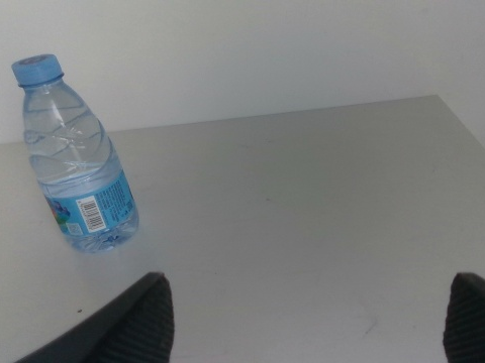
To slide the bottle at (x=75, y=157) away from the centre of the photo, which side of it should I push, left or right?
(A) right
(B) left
(A) right
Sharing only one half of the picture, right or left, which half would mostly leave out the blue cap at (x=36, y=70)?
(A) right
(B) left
(A) right
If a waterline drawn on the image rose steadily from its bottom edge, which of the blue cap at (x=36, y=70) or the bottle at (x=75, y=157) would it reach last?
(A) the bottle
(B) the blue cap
(B) the blue cap
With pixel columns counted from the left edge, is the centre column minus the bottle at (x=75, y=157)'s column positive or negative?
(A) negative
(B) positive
(B) positive
